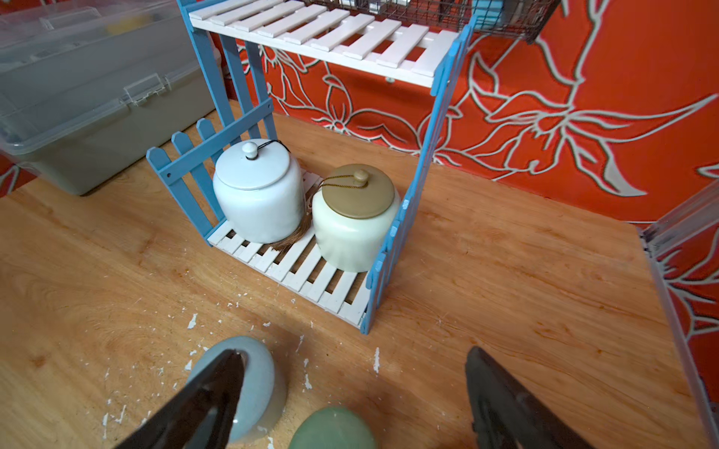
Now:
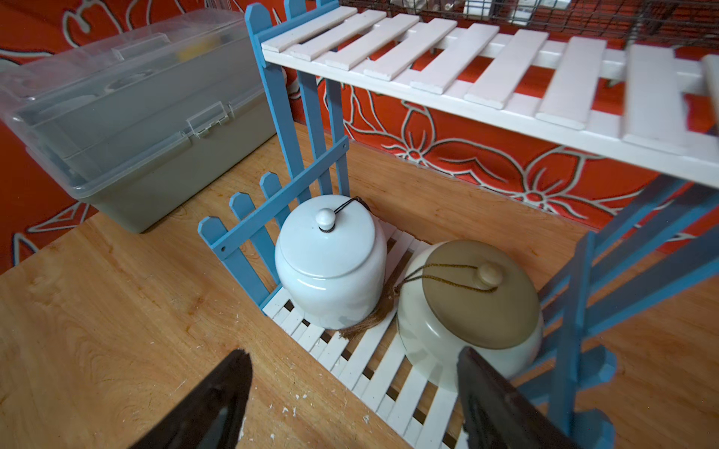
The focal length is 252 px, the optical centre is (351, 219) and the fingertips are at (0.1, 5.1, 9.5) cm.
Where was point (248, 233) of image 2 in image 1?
[189, 166]
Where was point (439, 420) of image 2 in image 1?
[343, 289]
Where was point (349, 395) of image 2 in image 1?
[280, 288]
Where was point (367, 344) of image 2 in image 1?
[293, 252]
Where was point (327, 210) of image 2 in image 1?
[251, 143]
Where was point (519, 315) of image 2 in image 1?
[380, 198]
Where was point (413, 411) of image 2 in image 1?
[325, 287]
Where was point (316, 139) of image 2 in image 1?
[244, 100]
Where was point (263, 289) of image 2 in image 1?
[207, 223]
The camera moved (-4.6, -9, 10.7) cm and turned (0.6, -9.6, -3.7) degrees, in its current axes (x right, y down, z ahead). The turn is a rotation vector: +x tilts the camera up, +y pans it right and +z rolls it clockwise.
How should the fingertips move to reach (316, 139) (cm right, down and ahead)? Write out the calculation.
In image 1: (244, 100)
Lens distortion: small, but non-square pixels can throw off triangulation
Estimated depth ≈ 30.3 cm
Right of the camera ≈ -4.2 cm
Down from the camera ≈ -9.0 cm
Offset = (right, down, depth) - fingertips = (-4.2, -9.0, 30.3) - (0.1, 5.1, 9.5) = (-4.3, -14.1, 20.8) cm
If I closed now, would that point be between the fingertips? no
